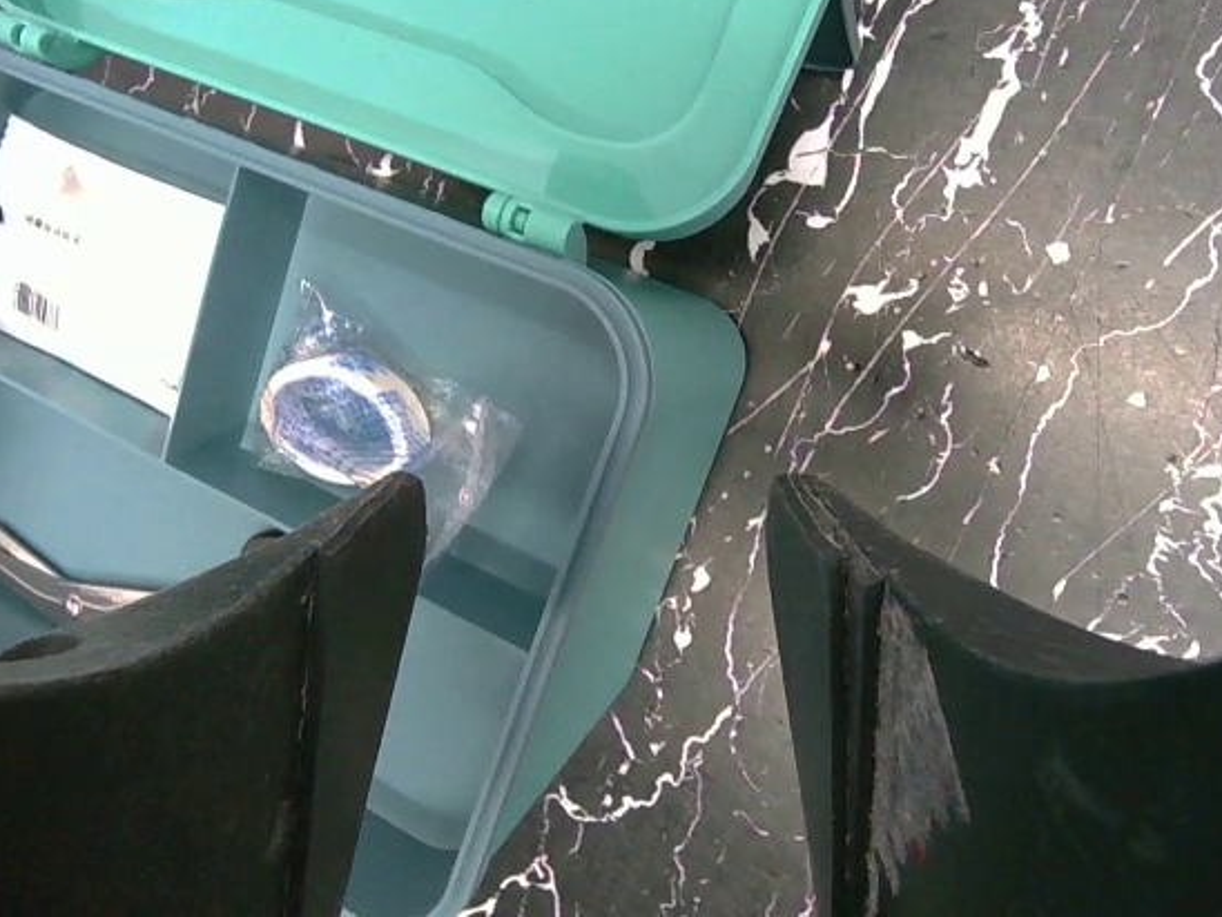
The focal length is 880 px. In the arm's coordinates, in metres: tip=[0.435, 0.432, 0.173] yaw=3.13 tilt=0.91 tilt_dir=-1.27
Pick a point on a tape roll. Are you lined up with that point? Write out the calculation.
Tape roll: pixel (344, 416)
Spot straight below the gripper: (640, 472)
Error right in the picture: about -0.073 m
Error up in the picture: about 0.009 m
Picture right, in the arm's axes = (cos(yaw), sin(yaw)) = (cos(3.13), sin(3.13)) = (-1.000, 0.012)
Picture up, in the arm's axes = (-sin(yaw), cos(yaw)) = (-0.012, -1.000)
Move = error right * picture right + error up * picture up = -0.073 * (-1.000, 0.012) + 0.009 * (-0.012, -1.000) = (0.073, -0.010) m
Target = tip + move = (0.435, 0.432) + (0.073, -0.010) = (0.508, 0.422) m
Length of the move = sqrt(0.073^2 + (-0.010)^2) = 0.074 m
Lined up (within 0.02 m)? 0.074 >= 0.02, so no
